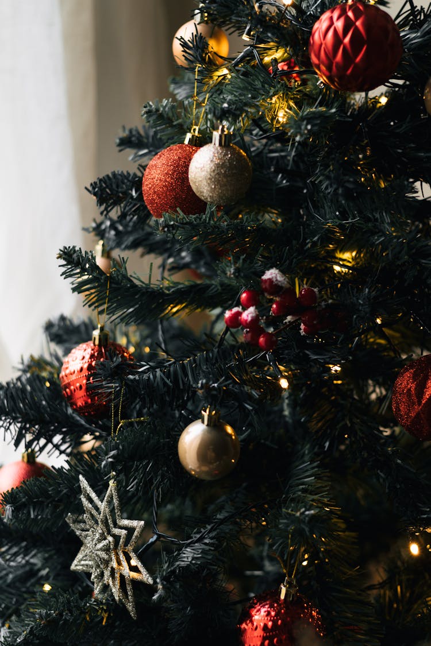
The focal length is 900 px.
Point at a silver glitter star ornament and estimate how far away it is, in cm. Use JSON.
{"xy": [108, 545], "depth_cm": 74.1}
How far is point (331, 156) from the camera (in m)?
0.743
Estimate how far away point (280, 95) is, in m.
0.722
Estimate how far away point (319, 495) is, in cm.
71.6
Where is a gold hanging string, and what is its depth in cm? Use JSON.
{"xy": [195, 102], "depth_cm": 81.2}
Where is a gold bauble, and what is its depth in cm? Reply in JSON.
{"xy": [208, 448], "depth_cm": 71.1}
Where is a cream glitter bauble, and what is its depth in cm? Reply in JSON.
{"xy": [220, 173], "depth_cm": 72.0}
